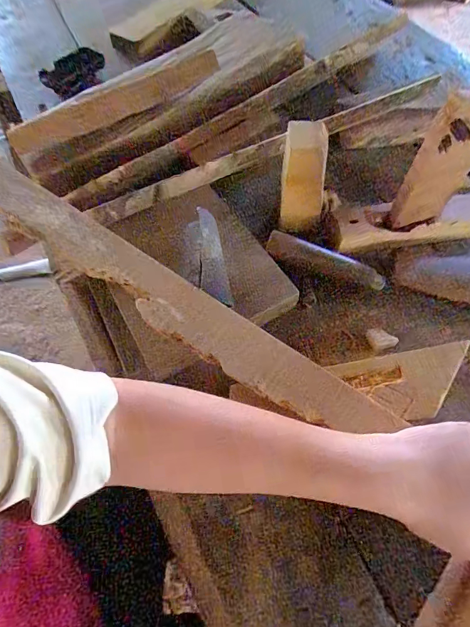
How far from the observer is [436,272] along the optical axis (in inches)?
17.58

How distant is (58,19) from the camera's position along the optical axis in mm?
810

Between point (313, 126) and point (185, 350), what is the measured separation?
26.1 centimetres

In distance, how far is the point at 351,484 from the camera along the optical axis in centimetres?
26.5

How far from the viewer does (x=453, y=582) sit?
0.303m

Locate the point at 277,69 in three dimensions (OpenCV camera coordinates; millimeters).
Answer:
(69, -396, 624)

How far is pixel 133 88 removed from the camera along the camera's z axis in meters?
0.507

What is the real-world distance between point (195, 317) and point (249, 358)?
0.062 m

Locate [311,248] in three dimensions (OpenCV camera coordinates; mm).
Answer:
(86, -73, 436)

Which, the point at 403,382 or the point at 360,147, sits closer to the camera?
the point at 403,382

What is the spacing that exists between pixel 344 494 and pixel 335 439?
0.036 metres

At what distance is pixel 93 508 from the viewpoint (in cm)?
35.6

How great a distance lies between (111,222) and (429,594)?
1.517 feet

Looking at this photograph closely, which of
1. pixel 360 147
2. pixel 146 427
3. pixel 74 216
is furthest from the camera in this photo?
pixel 360 147

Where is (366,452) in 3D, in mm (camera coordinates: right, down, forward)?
(93, 99, 273)

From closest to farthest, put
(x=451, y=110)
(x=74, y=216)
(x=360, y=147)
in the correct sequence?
1. (x=451, y=110)
2. (x=74, y=216)
3. (x=360, y=147)

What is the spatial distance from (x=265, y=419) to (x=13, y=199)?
0.339m

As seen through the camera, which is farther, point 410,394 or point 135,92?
point 135,92

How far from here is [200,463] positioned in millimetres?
271

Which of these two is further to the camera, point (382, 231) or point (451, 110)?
point (382, 231)

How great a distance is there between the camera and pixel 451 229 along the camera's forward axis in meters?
0.471

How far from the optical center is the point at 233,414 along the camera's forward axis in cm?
28.0

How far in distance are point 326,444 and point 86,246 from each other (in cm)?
28.7
